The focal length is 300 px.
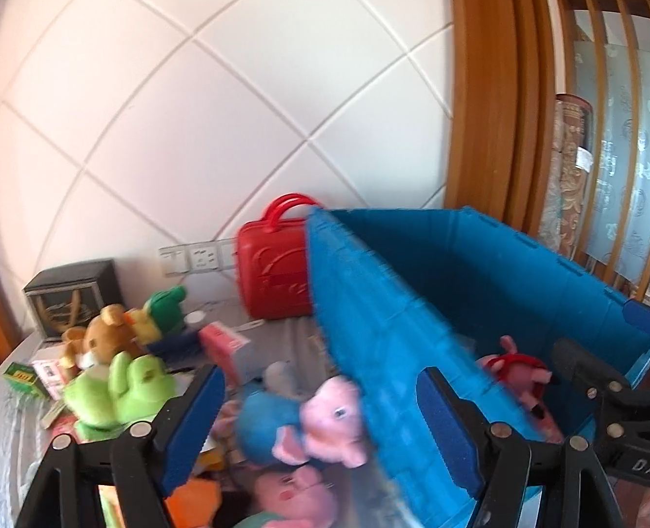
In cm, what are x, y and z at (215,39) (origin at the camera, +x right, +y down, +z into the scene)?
(-24.8, -53.6, 52.6)

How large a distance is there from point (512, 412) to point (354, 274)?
0.244 m

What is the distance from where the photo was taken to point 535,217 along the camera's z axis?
909 millimetres

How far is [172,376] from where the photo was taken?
1.115ft

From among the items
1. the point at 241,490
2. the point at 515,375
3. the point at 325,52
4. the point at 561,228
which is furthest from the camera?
the point at 561,228

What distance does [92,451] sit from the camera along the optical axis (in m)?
0.056

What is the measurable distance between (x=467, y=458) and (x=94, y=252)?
0.848 m

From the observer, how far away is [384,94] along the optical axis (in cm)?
71.8

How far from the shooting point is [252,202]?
728 millimetres

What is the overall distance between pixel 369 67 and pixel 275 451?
0.848 metres

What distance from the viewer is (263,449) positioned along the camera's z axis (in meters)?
0.315

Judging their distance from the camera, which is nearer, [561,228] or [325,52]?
[325,52]

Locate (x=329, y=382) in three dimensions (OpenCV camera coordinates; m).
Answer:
(0.006, 0.149, 0.360)

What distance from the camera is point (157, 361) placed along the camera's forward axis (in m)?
0.333

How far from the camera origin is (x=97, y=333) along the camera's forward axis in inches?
14.60

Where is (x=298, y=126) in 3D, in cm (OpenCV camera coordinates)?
(-6.4, -34.3, 68.9)

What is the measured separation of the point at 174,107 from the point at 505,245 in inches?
30.78

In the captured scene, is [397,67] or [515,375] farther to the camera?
[397,67]

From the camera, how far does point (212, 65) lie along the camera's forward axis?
55.4 cm

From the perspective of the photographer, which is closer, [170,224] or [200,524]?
[200,524]

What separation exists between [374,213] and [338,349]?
0.295 meters

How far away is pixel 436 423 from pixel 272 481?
328 millimetres

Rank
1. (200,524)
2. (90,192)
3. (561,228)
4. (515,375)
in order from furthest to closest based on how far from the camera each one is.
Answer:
(561,228)
(90,192)
(515,375)
(200,524)
